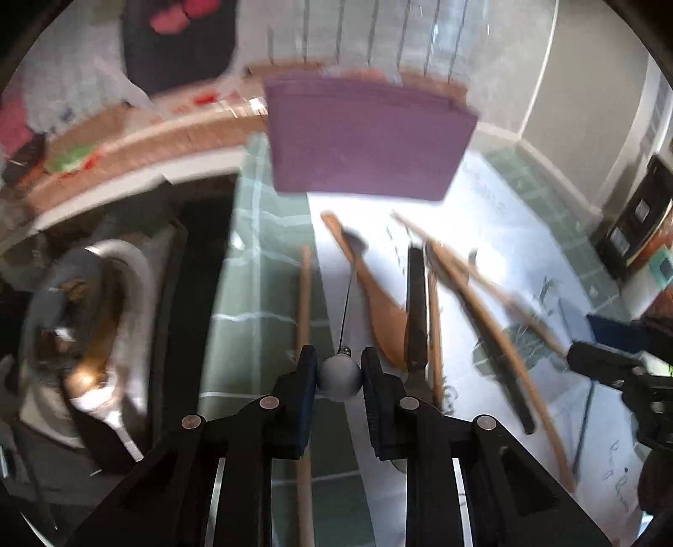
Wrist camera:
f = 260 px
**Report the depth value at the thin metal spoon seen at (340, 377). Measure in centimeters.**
Its depth is about 10.5 cm.

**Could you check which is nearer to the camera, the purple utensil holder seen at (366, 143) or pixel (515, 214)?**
The purple utensil holder seen at (366, 143) is nearer.

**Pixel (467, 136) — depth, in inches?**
It's 7.1 in away.

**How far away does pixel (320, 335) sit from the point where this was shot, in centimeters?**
Roughly 15.6 cm from the viewpoint.

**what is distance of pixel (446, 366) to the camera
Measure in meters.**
That's 0.151 m.

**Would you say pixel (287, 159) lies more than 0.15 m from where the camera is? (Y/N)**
Y

